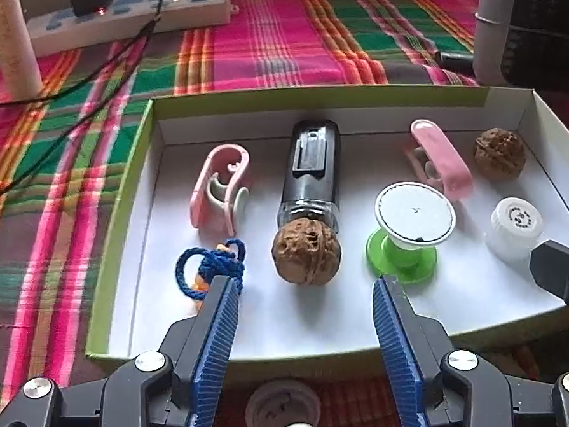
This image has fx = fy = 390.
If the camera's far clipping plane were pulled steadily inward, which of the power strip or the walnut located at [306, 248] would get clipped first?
the power strip
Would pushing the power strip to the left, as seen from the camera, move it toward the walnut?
no
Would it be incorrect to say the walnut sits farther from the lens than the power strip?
yes
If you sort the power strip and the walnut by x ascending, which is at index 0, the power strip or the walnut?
the power strip
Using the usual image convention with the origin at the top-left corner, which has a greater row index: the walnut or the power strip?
the walnut
